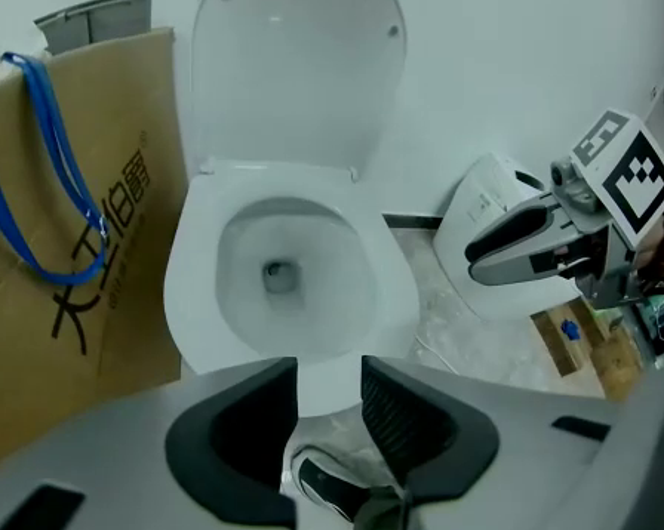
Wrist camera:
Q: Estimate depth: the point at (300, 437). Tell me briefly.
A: Roughly 52.1 cm.
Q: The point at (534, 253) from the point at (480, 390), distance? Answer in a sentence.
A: It's about 14.3 cm.
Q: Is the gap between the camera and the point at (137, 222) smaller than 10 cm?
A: No.
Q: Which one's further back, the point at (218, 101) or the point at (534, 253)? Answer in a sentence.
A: I'd go with the point at (218, 101).
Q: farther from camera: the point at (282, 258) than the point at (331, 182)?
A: Yes.
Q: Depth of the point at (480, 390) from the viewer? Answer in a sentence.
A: It's 6.5 cm away.
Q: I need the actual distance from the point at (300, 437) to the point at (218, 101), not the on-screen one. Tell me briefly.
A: approx 78.2 cm
